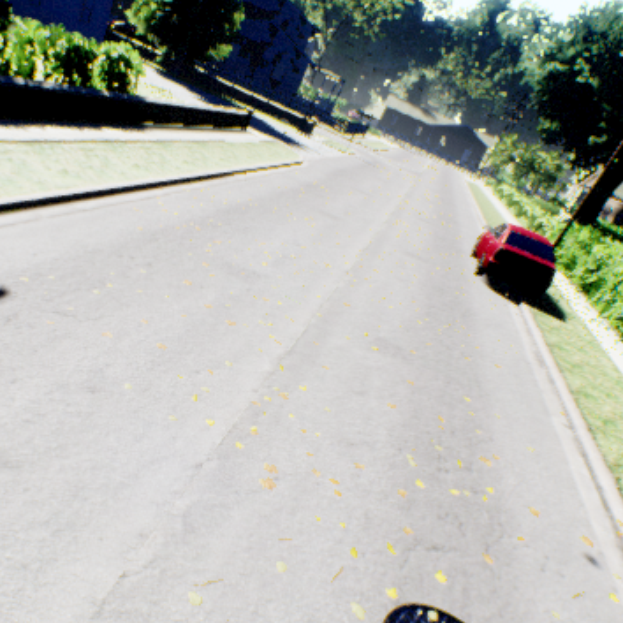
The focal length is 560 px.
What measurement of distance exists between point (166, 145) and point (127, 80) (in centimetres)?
357

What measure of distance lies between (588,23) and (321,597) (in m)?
47.1

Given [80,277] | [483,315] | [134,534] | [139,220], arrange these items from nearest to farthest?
[134,534] → [80,277] → [139,220] → [483,315]

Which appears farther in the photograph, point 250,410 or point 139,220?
point 139,220

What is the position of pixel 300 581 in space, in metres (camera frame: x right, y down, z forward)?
(-0.10, 1.96, 3.99)

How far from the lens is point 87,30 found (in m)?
35.8

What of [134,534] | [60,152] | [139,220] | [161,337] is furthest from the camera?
[60,152]

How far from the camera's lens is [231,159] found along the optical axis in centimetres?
1798

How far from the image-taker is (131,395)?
5.01 m

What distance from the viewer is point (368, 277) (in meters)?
12.5

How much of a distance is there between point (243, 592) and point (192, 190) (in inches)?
415

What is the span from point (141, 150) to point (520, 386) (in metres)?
10.0

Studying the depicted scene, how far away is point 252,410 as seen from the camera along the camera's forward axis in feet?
18.8

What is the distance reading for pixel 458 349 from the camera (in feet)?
35.1

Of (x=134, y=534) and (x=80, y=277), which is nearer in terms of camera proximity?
(x=134, y=534)

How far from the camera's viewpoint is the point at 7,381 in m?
4.39

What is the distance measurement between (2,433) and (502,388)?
805 centimetres

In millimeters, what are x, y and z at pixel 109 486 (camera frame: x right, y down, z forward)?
(-1501, 1299, 3916)

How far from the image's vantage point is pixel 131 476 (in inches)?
162

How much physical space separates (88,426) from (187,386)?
1342 mm

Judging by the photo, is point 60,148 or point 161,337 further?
point 60,148

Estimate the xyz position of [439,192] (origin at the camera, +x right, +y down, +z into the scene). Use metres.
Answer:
(8.19, -7.86, 40.38)

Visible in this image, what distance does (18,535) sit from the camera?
3204mm
